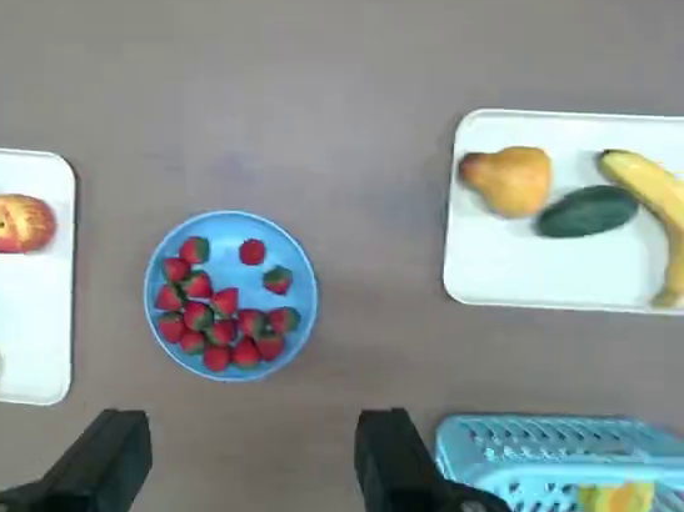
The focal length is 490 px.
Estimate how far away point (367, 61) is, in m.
0.536
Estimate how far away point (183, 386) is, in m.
0.594
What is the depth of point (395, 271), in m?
0.566
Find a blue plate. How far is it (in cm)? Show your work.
Position in the image: (226, 229)
Opposite edges: (144, 296), (316, 296)
Apparent size = 316 - 144 = 172 px
True size: about 19.9 cm
Depth = focal length * true size / apparent size = 490 * 19.9 / 172 = 56.7 cm
